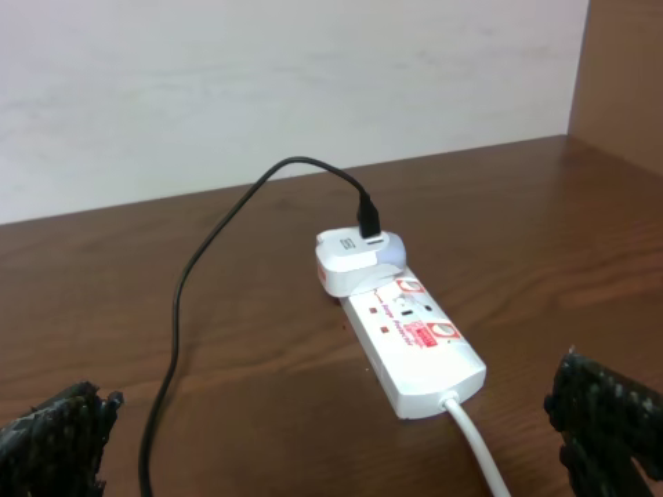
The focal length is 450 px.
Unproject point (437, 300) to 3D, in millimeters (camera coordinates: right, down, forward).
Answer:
(89, 44, 383)

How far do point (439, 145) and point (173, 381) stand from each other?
0.499 meters

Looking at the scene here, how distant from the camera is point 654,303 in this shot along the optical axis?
14.48 inches

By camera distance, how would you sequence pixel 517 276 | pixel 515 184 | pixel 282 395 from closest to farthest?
pixel 282 395 → pixel 517 276 → pixel 515 184

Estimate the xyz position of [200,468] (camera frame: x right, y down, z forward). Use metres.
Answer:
(-0.076, 0.129, 0.259)

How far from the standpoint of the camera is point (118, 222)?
0.532 m

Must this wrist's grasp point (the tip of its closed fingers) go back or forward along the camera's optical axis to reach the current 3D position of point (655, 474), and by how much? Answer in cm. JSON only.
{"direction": "back", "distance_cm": 2.9}

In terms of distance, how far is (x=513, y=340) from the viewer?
0.339 meters

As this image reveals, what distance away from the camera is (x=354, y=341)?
0.343m

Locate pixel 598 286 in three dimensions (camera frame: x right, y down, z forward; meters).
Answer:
(0.226, 0.032, 0.388)

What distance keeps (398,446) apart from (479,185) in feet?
1.269

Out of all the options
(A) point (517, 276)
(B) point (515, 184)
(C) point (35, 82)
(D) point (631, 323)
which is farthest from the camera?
(B) point (515, 184)

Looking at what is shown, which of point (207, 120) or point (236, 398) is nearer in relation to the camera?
point (236, 398)

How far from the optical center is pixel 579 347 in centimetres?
33.0

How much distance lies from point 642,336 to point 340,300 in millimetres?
224

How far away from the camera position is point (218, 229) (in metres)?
0.485

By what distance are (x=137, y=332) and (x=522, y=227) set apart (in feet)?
1.281

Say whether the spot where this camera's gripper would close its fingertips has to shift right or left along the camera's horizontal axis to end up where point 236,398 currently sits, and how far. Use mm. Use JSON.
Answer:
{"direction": "left", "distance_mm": 60}

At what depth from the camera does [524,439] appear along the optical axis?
0.882 ft

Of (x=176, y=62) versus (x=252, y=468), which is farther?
(x=176, y=62)

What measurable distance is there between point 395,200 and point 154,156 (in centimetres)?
30.7

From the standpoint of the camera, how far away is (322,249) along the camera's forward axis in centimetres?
35.5

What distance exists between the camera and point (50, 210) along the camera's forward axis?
55.4 cm

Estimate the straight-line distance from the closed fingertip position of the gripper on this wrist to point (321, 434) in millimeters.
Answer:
198

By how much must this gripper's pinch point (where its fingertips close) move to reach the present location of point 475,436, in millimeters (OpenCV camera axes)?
(86, 73, 163)

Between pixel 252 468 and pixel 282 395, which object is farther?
pixel 282 395

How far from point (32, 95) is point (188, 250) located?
255 millimetres
